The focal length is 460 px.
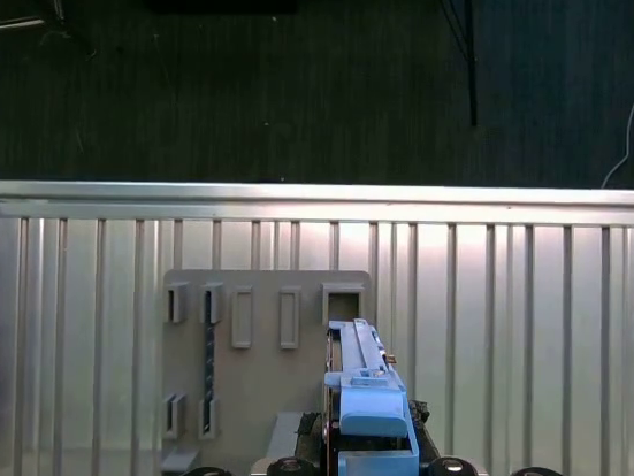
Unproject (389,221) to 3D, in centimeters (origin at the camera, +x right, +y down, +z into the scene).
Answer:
(7.4, -1.7, 46.2)

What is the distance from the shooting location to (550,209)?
45.6cm

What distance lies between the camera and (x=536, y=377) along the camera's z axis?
17.76 inches

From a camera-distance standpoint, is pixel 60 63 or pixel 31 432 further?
pixel 60 63

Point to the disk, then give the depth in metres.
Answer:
(363,392), 0.132 metres

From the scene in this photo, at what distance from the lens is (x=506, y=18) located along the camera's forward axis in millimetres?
1287

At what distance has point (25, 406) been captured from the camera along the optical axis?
467 mm

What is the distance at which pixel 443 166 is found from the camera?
4.158ft

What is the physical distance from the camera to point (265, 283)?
45.3 centimetres

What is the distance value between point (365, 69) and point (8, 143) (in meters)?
1.030

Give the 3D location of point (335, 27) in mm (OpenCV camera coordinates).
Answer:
(53, -598, 1287)

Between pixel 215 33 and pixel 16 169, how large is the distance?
0.680m

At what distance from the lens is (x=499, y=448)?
450mm

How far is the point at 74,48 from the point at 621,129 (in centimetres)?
158.4

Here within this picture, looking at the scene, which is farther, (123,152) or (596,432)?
(123,152)

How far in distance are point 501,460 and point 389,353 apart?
158mm

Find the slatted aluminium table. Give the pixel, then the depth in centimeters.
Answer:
(541, 329), 45.2 centimeters

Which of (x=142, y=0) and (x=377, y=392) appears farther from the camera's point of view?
(x=142, y=0)

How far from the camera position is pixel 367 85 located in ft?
4.196
